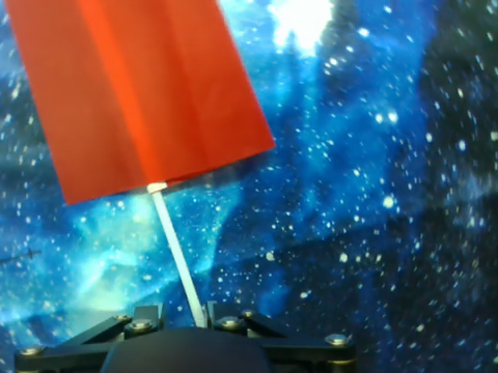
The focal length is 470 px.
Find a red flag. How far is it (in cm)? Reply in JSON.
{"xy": [153, 118], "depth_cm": 26.4}
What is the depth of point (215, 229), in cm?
27.3
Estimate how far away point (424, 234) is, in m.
0.29
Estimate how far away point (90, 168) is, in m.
0.26
